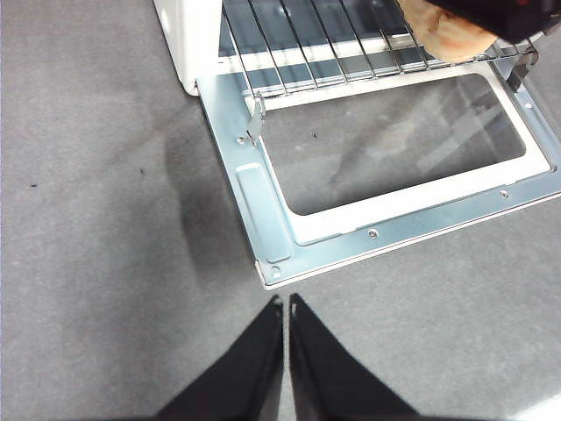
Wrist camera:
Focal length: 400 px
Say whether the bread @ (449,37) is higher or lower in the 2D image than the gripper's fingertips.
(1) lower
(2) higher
(2)
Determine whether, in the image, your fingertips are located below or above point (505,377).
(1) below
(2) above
(2)
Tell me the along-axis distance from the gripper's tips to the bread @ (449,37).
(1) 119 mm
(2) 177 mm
(2)
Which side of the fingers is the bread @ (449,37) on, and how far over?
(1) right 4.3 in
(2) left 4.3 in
(1)
